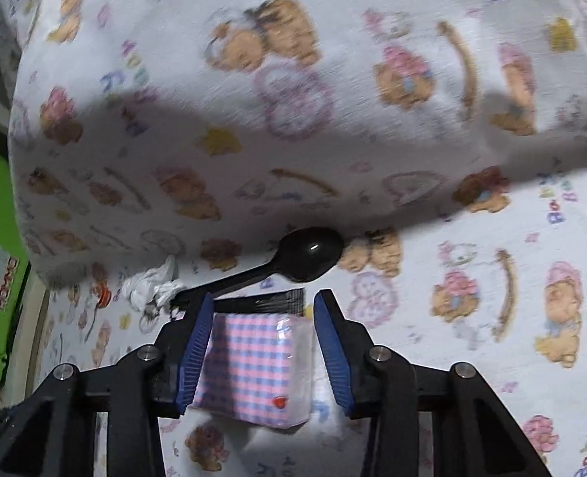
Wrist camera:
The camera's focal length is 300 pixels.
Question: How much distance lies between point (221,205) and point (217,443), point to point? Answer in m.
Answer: 0.14 m.

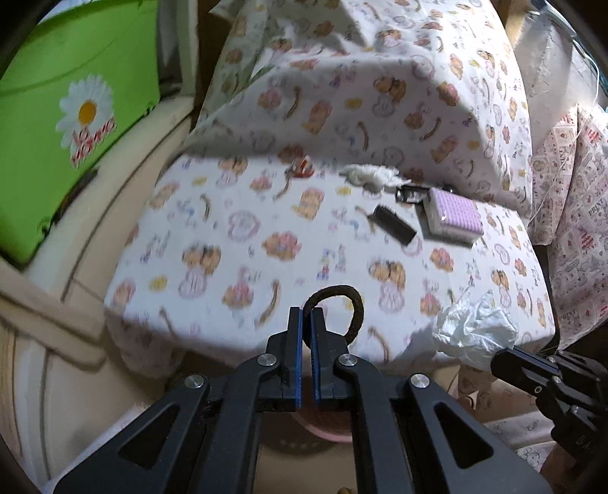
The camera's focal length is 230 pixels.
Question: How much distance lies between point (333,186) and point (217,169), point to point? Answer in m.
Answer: 0.14 m.

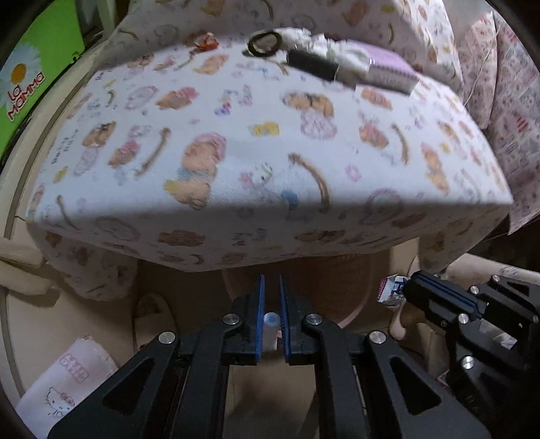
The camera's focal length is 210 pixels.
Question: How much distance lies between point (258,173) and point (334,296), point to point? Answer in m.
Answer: 0.33 m.

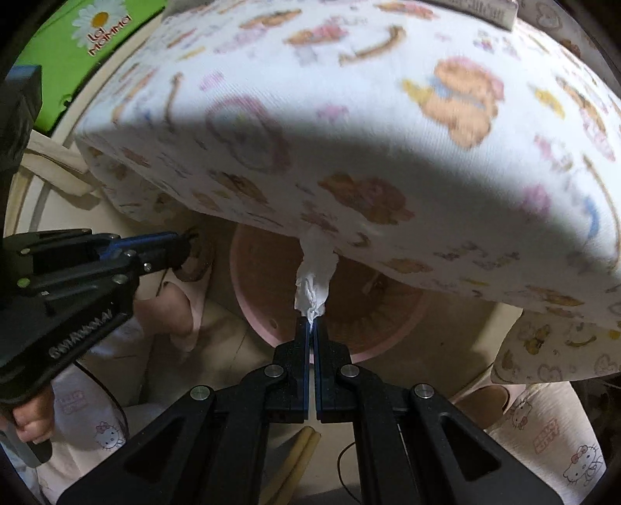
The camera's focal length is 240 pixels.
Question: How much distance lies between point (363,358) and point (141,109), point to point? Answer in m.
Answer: 0.27 m.

